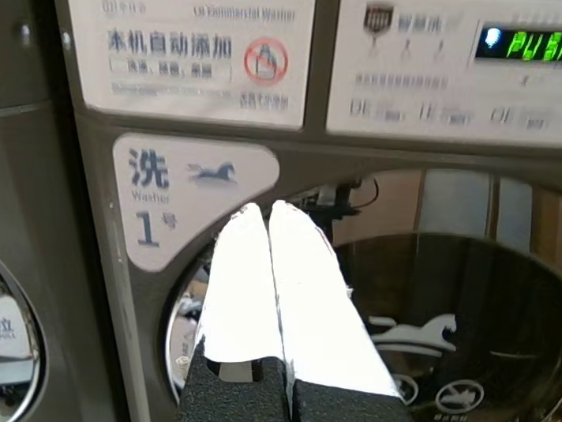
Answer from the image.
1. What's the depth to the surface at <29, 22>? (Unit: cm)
43.8
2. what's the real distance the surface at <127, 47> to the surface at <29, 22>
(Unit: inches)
4.5
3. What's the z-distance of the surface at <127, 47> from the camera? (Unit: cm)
40.0
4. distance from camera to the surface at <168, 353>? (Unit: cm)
58.6
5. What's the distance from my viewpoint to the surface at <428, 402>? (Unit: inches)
24.0
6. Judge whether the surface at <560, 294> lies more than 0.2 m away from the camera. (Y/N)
Y
